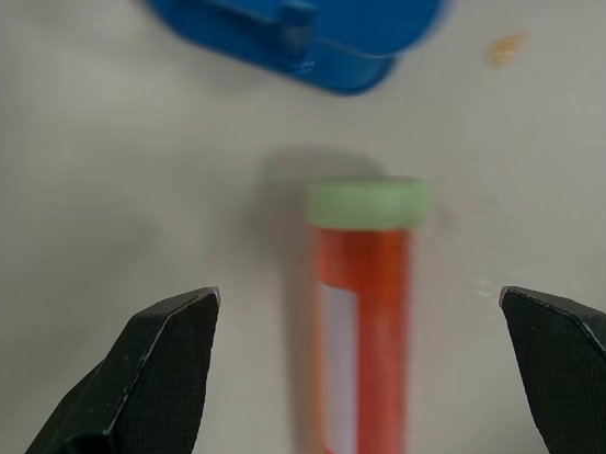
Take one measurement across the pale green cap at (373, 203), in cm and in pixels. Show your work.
Physical size: about 3.9 cm
Endpoints: (306, 203), (429, 203)
Size in the image = 429 - 306 = 123 px
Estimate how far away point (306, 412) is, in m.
0.150
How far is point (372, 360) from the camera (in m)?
0.126
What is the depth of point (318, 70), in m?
0.125
